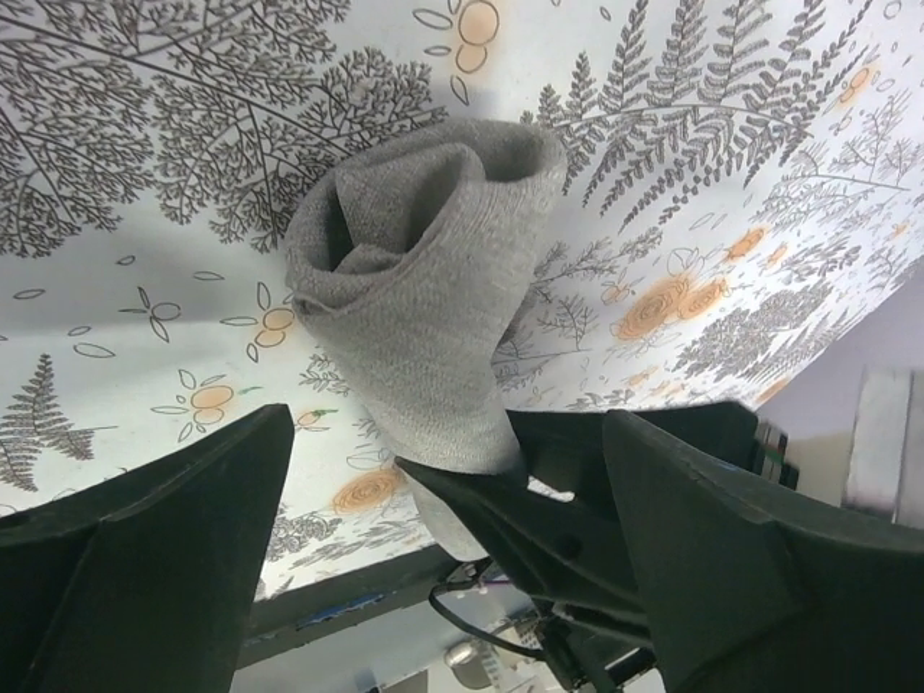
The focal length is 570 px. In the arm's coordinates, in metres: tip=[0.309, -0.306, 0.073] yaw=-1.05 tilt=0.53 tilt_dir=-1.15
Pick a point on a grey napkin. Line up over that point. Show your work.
Grey napkin: pixel (422, 246)
Where the gripper would land: (361, 292)
Gap right in the image ~ 0.003 m
Gap up in the image ~ 0.049 m
Image right, in the arm's axes = (cos(yaw), sin(yaw)) = (cos(-1.05), sin(-1.05)) = (0.498, -0.867)
Image up, in the arm's axes = (-sin(yaw), cos(yaw)) = (0.867, 0.498)
Move = gap right * image right + gap up * image up = 0.003 * (0.498, -0.867) + 0.049 * (0.867, 0.498) = (0.044, 0.022) m
Goal = tip + move = (0.309, -0.306) + (0.044, 0.022) = (0.353, -0.284) m
Distance to move = sqrt(0.044**2 + 0.022**2) = 0.049 m
Lined up before moving (within 0.02 m)? 0.049 >= 0.02, so no
